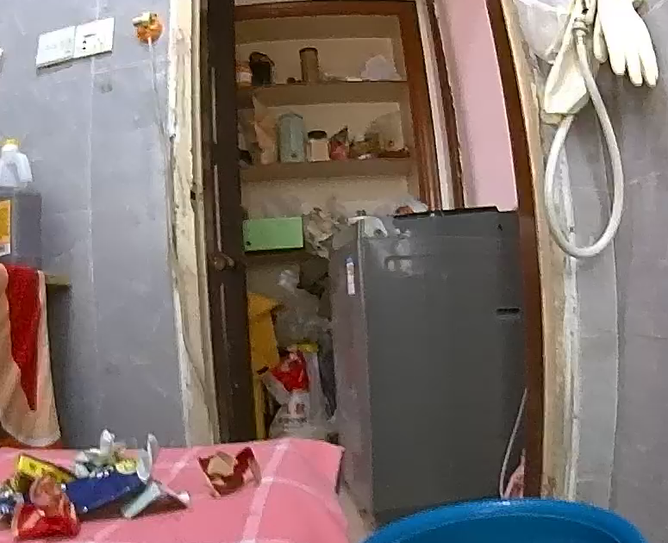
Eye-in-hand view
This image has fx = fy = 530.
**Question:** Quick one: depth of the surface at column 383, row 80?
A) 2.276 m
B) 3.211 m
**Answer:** A

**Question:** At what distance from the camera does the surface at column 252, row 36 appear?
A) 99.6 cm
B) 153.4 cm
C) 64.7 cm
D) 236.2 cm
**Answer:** D

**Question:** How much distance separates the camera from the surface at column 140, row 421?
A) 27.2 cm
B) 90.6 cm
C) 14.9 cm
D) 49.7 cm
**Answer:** B

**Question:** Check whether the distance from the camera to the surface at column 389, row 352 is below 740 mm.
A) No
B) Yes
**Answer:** A

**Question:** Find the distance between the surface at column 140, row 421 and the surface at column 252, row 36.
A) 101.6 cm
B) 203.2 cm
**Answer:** B

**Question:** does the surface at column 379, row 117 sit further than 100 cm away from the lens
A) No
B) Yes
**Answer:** B

